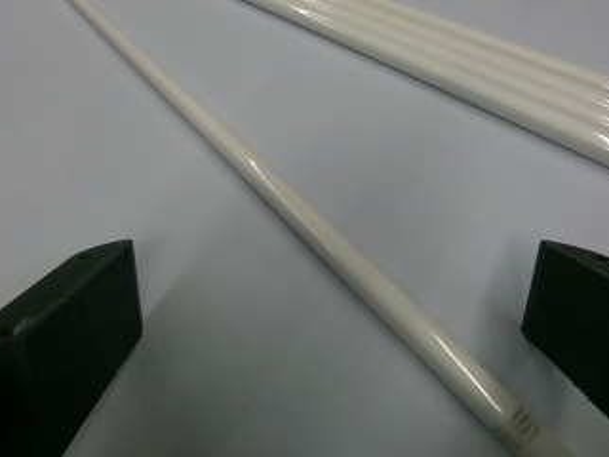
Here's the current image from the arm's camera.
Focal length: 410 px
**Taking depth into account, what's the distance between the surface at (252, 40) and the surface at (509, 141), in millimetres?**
92 mm.

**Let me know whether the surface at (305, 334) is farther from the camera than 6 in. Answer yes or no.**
No.

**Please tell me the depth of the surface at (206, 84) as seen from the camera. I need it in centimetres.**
13.6 cm.

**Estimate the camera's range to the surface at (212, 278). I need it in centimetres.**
10.6 cm.

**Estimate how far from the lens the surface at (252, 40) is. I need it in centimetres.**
14.5 cm.

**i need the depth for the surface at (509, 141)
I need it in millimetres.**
124 mm.

